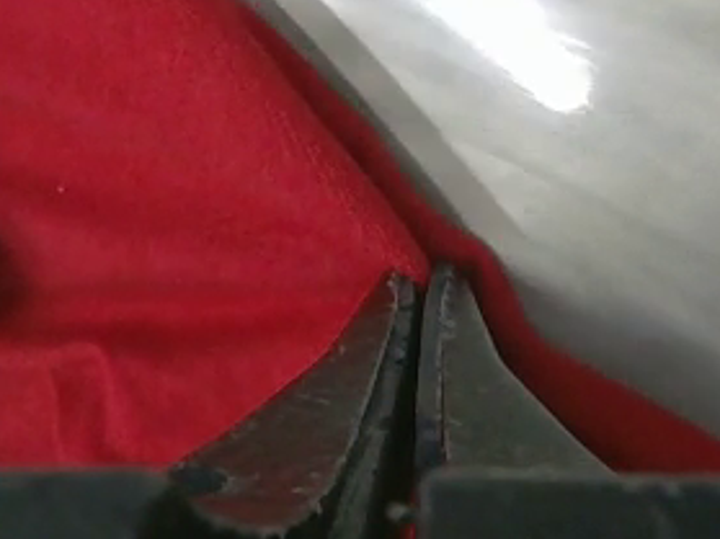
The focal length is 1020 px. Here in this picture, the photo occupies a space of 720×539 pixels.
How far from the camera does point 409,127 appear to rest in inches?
5.71

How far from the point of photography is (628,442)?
0.135 meters

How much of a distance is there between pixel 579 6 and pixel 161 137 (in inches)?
2.69

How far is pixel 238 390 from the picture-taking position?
166 millimetres

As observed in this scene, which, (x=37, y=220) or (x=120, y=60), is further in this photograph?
(x=37, y=220)

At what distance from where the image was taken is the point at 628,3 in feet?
0.399

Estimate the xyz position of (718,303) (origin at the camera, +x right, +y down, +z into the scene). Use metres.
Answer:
(0.047, 0.004, 0.130)

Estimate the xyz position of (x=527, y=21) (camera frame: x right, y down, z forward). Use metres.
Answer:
(0.022, -0.032, 0.130)

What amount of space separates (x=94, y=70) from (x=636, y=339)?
0.093 metres

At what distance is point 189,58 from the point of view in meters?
0.151

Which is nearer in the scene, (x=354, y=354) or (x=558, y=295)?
(x=354, y=354)

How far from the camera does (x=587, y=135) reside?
0.430 feet

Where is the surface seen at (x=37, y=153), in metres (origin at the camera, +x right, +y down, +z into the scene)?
(-0.054, -0.020, 0.177)

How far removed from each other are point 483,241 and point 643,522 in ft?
0.370

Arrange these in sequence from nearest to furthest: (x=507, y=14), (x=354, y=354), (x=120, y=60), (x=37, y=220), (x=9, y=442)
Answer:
(x=354, y=354) → (x=507, y=14) → (x=120, y=60) → (x=37, y=220) → (x=9, y=442)

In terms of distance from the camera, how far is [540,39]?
0.130 meters

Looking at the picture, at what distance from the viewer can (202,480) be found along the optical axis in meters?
0.078

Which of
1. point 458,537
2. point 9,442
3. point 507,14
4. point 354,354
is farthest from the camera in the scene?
point 9,442

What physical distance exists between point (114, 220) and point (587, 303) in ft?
0.259

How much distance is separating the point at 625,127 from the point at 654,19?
15mm

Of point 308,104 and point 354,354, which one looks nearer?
point 354,354

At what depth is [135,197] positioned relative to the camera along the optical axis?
0.167 metres

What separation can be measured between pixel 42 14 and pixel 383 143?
0.200 feet
